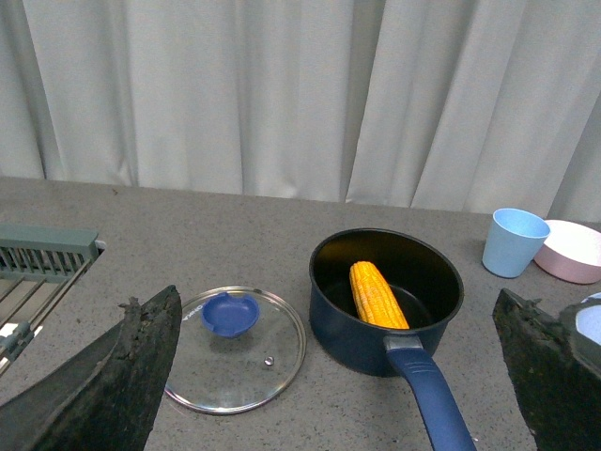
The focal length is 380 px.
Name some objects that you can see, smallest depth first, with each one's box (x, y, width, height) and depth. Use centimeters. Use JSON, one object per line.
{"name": "yellow corn cob", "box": [350, 261, 59, 68], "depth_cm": 41.2}
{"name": "glass pot lid", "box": [165, 287, 141, 127], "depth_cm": 42.0}
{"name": "dark blue saucepan", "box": [310, 228, 165, 223], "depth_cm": 46.9}
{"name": "light blue cup", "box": [482, 209, 68, 69], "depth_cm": 51.2}
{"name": "gray dish rack", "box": [0, 223, 100, 153], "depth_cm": 60.3}
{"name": "pink bowl", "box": [534, 220, 67, 64], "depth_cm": 61.0}

